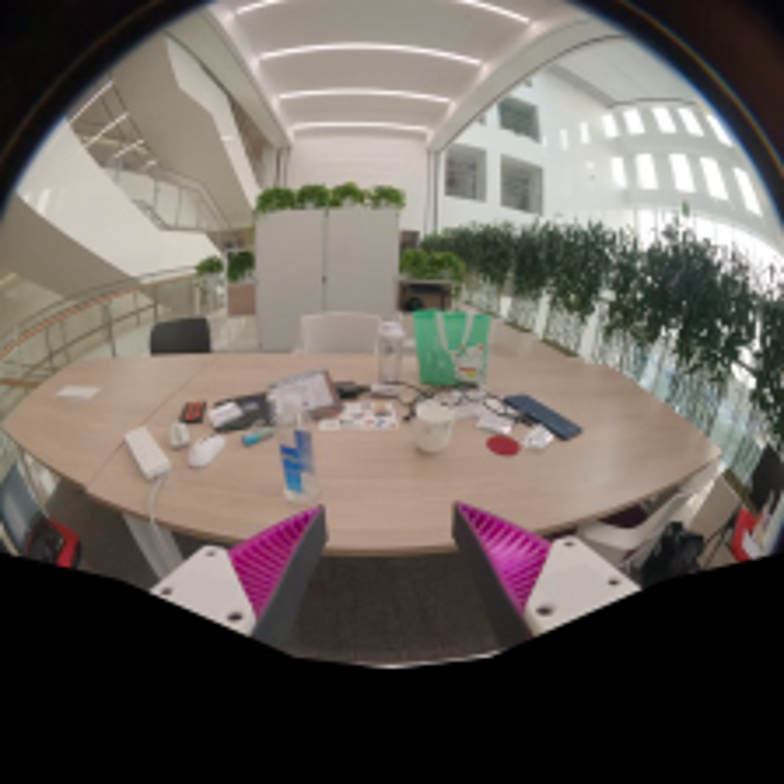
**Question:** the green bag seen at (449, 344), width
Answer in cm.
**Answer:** Approx. 23.3cm

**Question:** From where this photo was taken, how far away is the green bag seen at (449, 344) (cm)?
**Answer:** Approx. 102.8cm

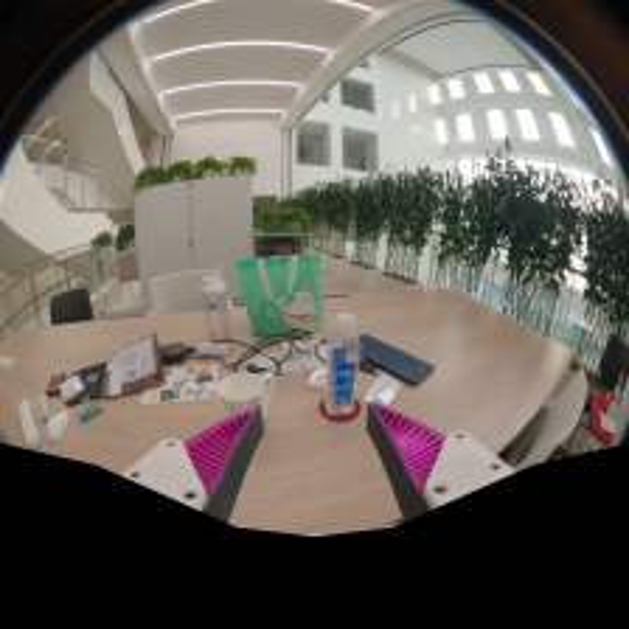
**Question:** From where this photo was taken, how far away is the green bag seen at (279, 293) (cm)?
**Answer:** Approx. 77.0cm

